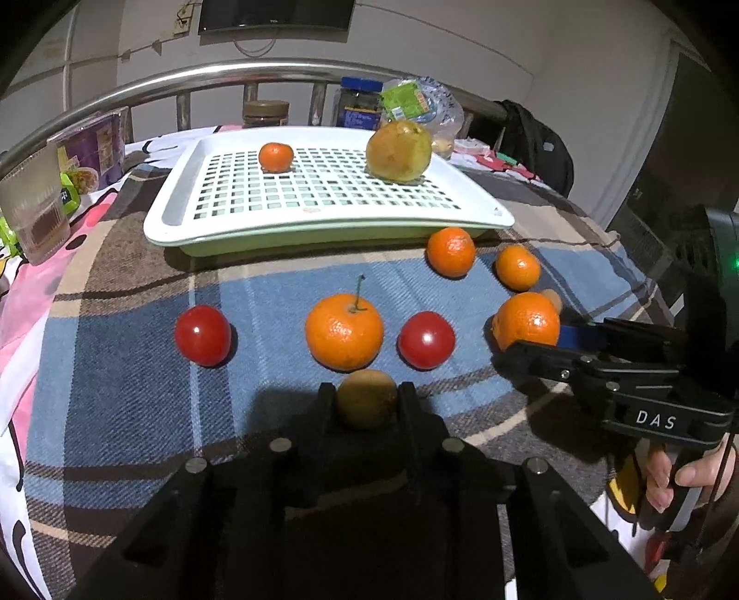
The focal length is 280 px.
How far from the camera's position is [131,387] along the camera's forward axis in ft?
0.35

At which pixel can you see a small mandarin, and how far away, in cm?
[276,157], 24.0 cm

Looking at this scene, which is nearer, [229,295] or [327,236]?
[229,295]

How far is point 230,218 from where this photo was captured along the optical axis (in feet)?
0.50

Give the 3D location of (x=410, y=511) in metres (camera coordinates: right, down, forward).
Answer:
(0.020, 0.085, 0.103)

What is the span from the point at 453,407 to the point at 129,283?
0.22 metres

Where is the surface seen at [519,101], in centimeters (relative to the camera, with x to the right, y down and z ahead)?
(117.2, -164.2, 143.5)

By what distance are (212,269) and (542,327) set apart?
0.21m

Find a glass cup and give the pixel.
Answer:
(35, 208)

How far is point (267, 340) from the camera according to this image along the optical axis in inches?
5.79

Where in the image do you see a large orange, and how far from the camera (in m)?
(527, 321), 0.144 m

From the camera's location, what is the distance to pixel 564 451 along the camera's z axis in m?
0.13

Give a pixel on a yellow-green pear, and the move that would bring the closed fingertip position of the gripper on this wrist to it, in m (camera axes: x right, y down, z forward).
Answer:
[400,150], offset (0.035, -0.202, 0.117)

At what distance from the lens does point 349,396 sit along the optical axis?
0.11m

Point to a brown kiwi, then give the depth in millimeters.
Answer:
(367, 404), 110 millimeters

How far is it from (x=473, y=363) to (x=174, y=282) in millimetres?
200

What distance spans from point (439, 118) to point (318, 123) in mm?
270

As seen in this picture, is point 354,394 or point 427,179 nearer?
point 354,394

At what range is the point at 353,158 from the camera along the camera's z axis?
1.053ft

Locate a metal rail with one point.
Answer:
[231,76]

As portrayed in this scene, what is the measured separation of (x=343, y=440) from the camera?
4.76 inches

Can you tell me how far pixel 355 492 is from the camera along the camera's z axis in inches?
4.16
